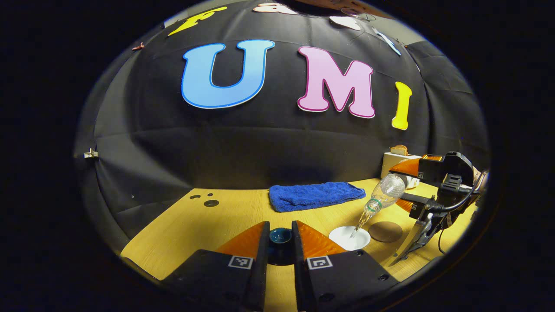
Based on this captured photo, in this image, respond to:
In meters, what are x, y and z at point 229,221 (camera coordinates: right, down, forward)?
(-0.134, 0.197, 0.329)

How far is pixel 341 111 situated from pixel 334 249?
0.502m

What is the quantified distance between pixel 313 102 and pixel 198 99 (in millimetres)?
377

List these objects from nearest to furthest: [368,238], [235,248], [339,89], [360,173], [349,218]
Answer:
[235,248], [368,238], [349,218], [339,89], [360,173]

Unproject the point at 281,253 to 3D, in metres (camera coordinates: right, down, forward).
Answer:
(0.003, 0.096, 0.097)

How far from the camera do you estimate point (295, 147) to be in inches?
18.97

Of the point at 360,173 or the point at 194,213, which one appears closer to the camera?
the point at 194,213

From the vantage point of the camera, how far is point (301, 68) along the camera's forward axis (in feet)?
1.238

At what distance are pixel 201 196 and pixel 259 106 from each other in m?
0.433

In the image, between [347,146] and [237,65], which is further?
[347,146]

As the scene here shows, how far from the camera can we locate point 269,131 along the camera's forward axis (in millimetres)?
446

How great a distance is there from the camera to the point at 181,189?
0.505 metres

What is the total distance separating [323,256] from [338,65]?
0.608 meters

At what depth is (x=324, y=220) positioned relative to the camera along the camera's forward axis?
338 millimetres

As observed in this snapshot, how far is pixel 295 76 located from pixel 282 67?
0.196ft

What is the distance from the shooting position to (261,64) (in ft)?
1.149

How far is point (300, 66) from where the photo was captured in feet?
1.228

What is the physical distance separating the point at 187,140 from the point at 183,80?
24.6cm

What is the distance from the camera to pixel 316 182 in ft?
1.829

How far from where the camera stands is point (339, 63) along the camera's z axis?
14.88 inches

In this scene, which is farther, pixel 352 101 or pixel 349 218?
pixel 352 101

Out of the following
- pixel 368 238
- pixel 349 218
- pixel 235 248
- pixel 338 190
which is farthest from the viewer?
pixel 338 190

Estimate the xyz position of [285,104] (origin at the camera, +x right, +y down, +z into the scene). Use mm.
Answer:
(26, -197, 418)
